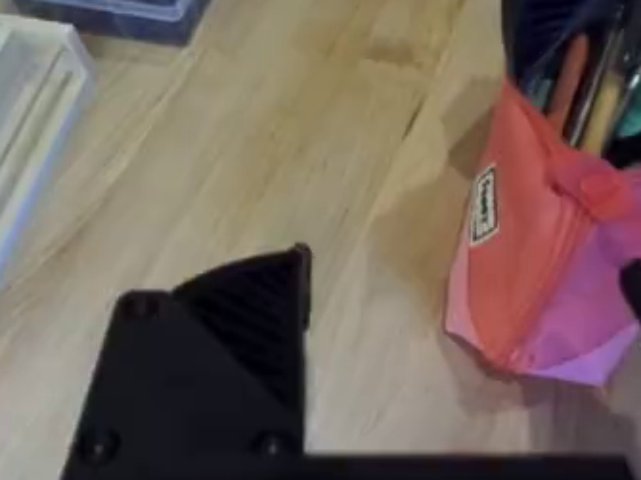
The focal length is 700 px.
<question>What's nearer the camera in this picture, the spot at pixel [25, 398] or the spot at pixel [146, 35]?
A) the spot at pixel [25, 398] B) the spot at pixel [146, 35]</question>
<answer>A)</answer>
<question>So how far is the spot at pixel [39, 412] from the spot at pixel [146, 35]?
A) 13.6in B) 9.1in</question>
<answer>B)</answer>
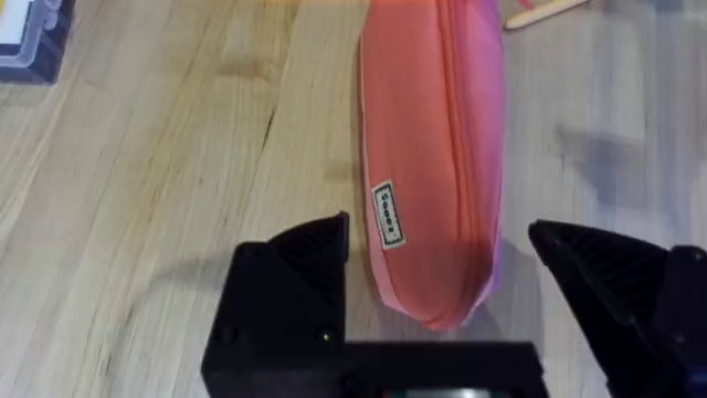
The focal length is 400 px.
<question>What's nearer the camera in this picture, the spot at pixel [481, 285] or the spot at pixel [433, 363]?
A) the spot at pixel [481, 285] B) the spot at pixel [433, 363]</question>
<answer>B)</answer>
<question>So how far is the spot at pixel [433, 363] from the spot at pixel [647, 124]?
A) 6.0in B) 12.2in</question>
<answer>B)</answer>
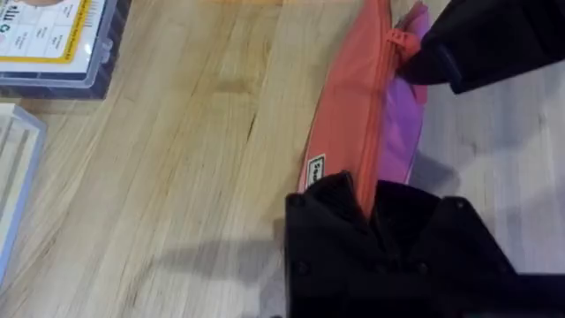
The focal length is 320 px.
<question>What's nearer the camera in this picture, the spot at pixel [455, 50] or the spot at pixel [138, 89]?
A) the spot at pixel [138, 89] B) the spot at pixel [455, 50]</question>
<answer>B)</answer>
<question>So how far is the spot at pixel [188, 184] from the spot at pixel [98, 79]?
A) 0.5in B) 5.3in C) 2.4in D) 1.1in</question>
<answer>B)</answer>
